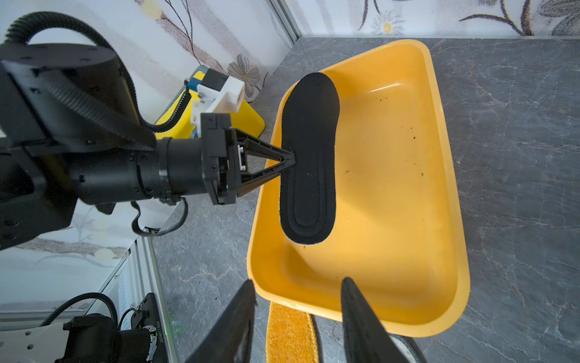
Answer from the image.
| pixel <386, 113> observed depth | 341 millimeters |
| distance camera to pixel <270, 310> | 309 millimeters |
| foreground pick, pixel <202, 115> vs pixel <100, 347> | Pixel <202, 115> |
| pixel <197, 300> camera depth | 403 millimeters |
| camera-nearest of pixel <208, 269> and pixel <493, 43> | Pixel <493, 43> |
